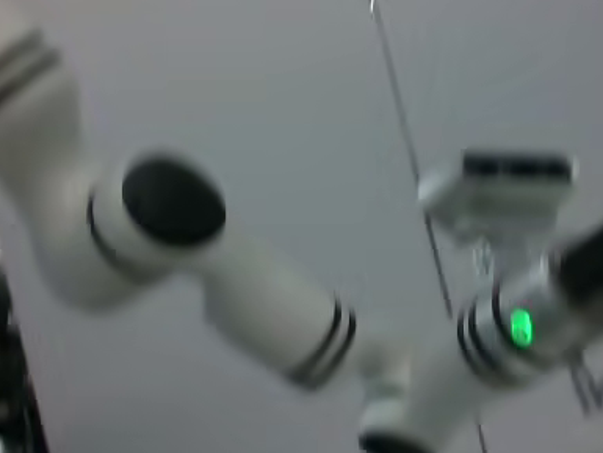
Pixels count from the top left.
camera distance difference pixel (577, 33) vs pixel (509, 323)	38.7cm.
pixel (456, 129) camera range	92.0cm.
Euclidean pixel (577, 33)–pixel (105, 58)	45.9cm.
pixel (429, 329) camera range	91.9cm.
distance camera to pixel (516, 52)	92.3cm.
lens-to-pixel (75, 367) distance	92.6cm.
pixel (105, 58) distance from lens	91.2cm.
